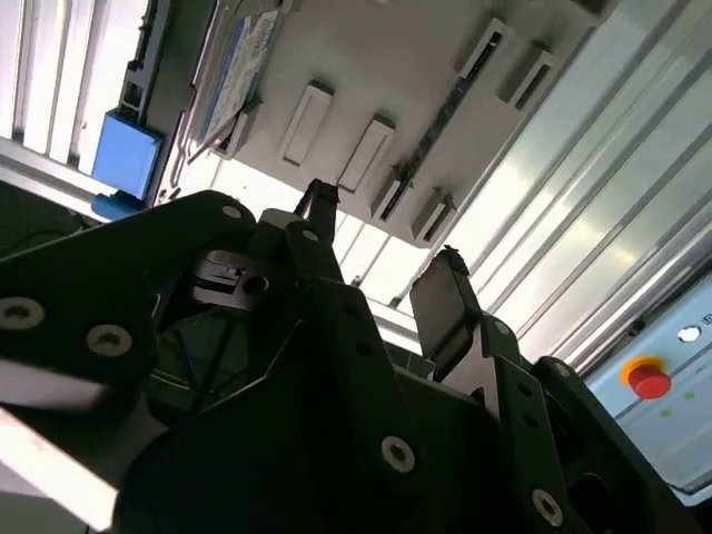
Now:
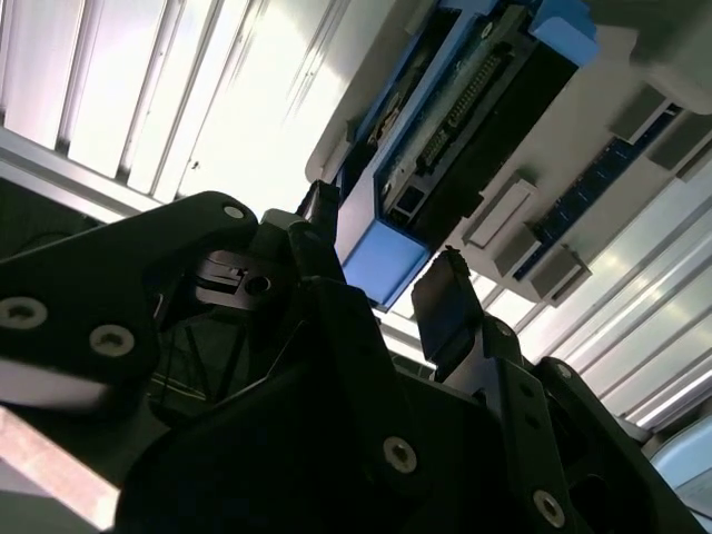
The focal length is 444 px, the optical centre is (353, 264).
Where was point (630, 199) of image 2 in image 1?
[491, 138]
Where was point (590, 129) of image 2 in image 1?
[435, 69]
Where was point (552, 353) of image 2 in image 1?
hidden
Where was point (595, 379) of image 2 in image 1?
hidden
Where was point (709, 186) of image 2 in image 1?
[568, 122]
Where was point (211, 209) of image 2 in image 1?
on the gripper
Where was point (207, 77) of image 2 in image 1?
[77, 40]
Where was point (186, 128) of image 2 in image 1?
[67, 91]
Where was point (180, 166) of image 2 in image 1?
[69, 128]
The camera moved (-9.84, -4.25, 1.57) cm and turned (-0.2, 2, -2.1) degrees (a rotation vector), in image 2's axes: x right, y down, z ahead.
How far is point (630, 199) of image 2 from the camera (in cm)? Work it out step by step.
In image 1: (491, 138)
Lens distortion: small
Without the rotation = (491, 138) rotated by (0.2, -2, 2.1) degrees = (479, 142)
Shift in x = 479 - 630 = -151 px
Pixels from centre = 479 - 353 = 126 px
Depth = (focal length · move right - pixels from centre · move ahead) / shift = (444 · (-9.84) - 126 · 1.57) / (-151) = (-4368.96 - 197.82) / (-151) = -4566.78 / (-151) = 30.2 cm
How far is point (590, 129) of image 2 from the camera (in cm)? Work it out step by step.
In image 1: (435, 69)
Lens distortion: small
Without the rotation = (435, 69) rotated by (0.2, -2, 2.1) degrees = (426, 71)
Shift in x = 426 - 590 = -164 px
Pixels from centre = 426 - 353 = 73 px
Depth = (focal length · move right - pixels from centre · move ahead) / shift = (444 · (-9.84) - 73 · 1.57) / (-164) = (-4368.96 - 114.61) / (-164) = -4483.57 / (-164) = 27.3 cm
